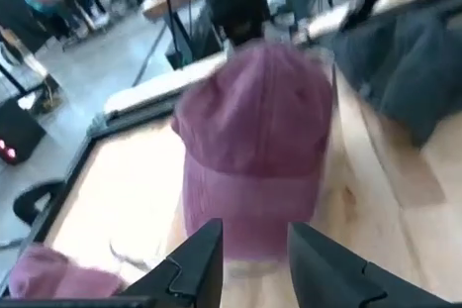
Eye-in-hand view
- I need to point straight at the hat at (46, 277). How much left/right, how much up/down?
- Correction is 22.8 cm to the left and 17.7 cm down.
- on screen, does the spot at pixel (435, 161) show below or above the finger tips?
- In the picture, the spot at pixel (435, 161) is above the finger tips.
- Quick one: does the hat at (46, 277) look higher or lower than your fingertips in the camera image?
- In the camera image, the hat at (46, 277) appears lower than the fingertips.
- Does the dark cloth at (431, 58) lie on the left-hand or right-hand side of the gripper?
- From what I can see, right.
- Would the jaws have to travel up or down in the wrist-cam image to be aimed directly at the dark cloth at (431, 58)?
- The answer is up.
